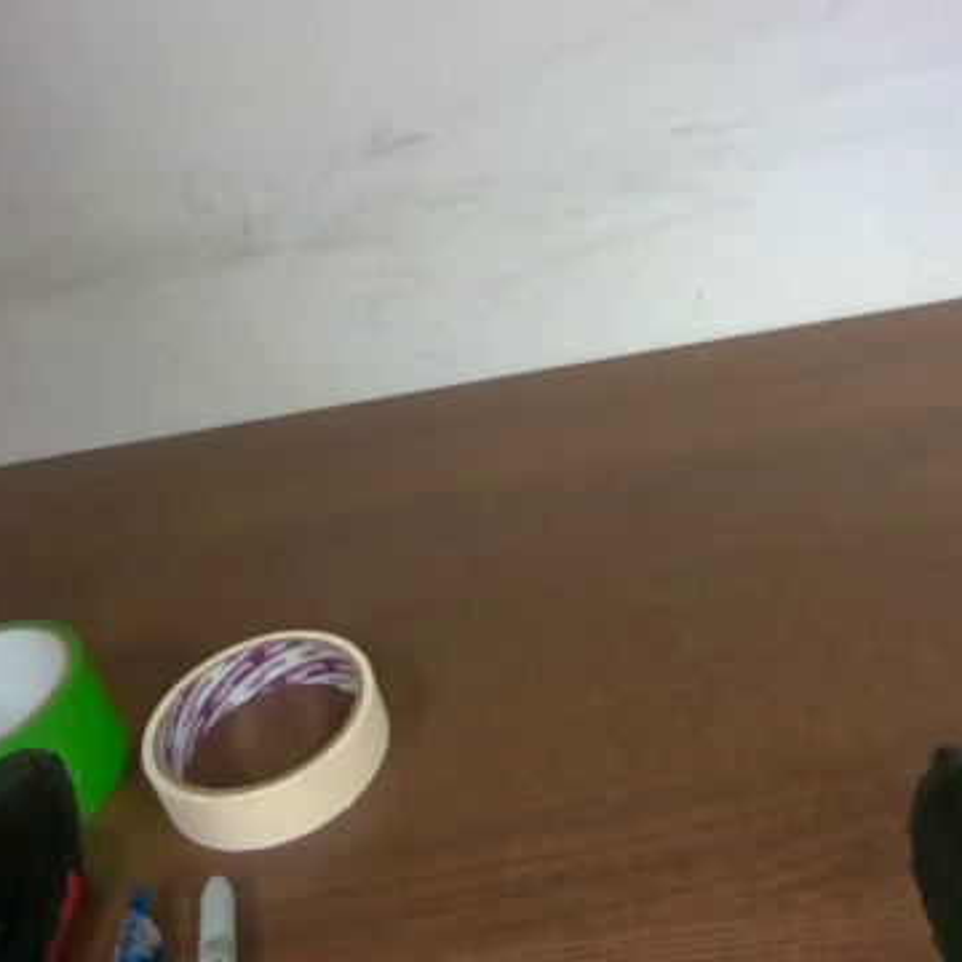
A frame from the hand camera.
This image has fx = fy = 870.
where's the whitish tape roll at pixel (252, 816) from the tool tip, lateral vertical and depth 8.6 centimetres to the left, 16.2 centimetres down and 14.6 centimetres forward, gripper frame.
